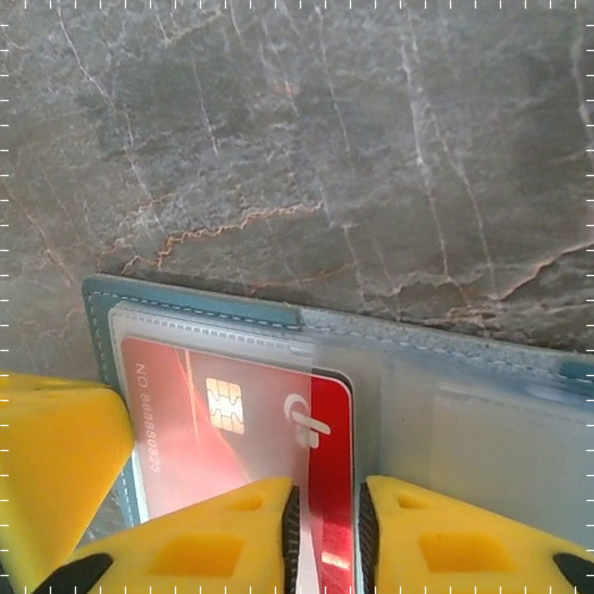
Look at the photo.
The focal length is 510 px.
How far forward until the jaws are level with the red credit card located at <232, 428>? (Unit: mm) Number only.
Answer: 10
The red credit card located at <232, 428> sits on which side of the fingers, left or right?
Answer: left
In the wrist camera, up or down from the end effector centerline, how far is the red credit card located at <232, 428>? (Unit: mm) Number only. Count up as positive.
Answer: 8
